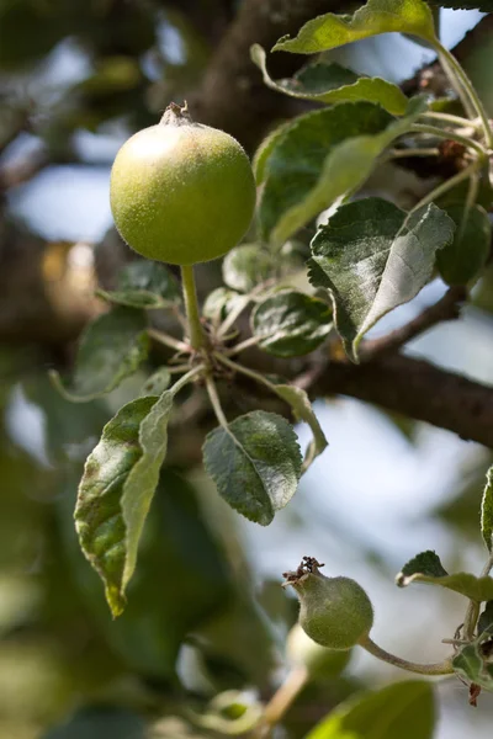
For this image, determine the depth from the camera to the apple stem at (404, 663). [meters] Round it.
0.31

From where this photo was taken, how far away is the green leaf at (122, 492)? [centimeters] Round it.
32

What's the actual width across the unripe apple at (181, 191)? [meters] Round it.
0.03

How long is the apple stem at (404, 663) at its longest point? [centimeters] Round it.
2

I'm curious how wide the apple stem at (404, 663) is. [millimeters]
2

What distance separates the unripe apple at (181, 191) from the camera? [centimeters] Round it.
30

